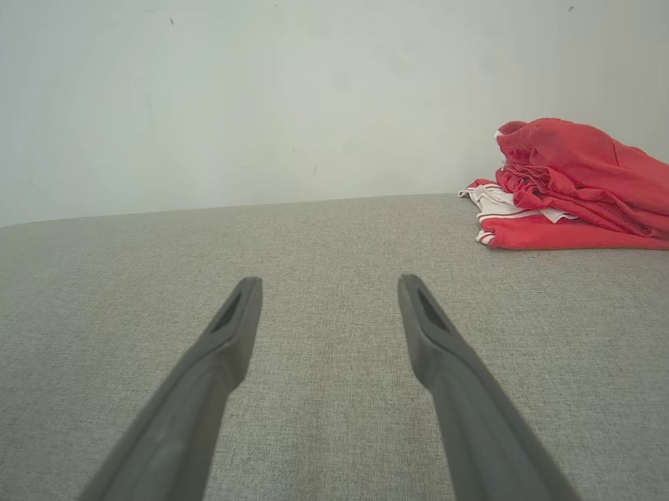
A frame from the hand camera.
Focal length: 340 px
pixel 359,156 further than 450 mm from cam yep
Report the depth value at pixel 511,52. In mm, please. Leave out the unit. 522
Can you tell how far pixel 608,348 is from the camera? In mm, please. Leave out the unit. 201
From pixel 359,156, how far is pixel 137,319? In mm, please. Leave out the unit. 460
